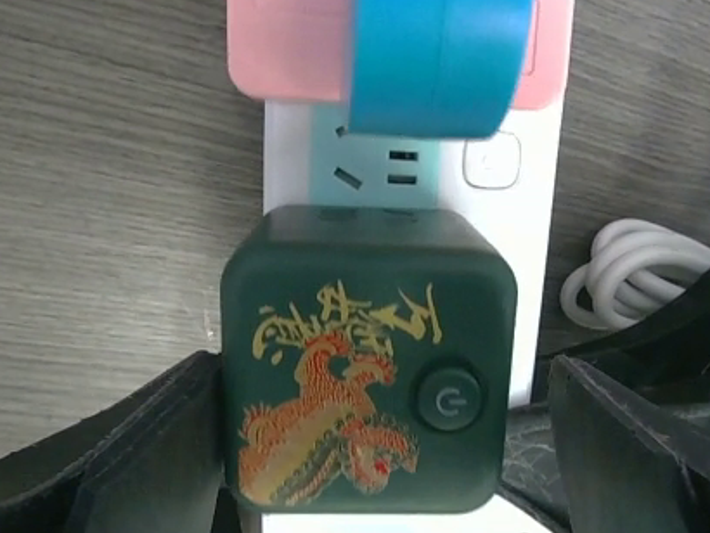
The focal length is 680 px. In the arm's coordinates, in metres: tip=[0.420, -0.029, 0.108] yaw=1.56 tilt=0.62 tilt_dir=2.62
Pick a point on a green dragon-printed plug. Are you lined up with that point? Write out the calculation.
Green dragon-printed plug: pixel (371, 317)
Spot straight below the gripper: (303, 250)
Gap right in the image ≈ -0.011 m (measured parallel to the ground, though from here the point appears right of the landing spot)
Gap up in the image ≈ 0.022 m (measured parallel to the ground, though from here the point appears below the landing spot)
Image right, in the arm's axes = (cos(yaw), sin(yaw)) = (cos(1.56), sin(1.56)) = (0.011, 1.000)
Image up, in the arm's axes = (-sin(yaw), cos(yaw)) = (-1.000, 0.011)
Move = gap right · image right + gap up · image up = -0.011 · (0.011, 1.000) + 0.022 · (-1.000, 0.011) = (-0.022, -0.011) m
Goal = tip + move = (0.420, -0.029) + (-0.022, -0.011) = (0.398, -0.040) m
Distance to move = √((-0.022)² + (-0.011)²) = 0.025 m
Lined up (within 0.02 m)? 0.025 ≥ 0.02, so no
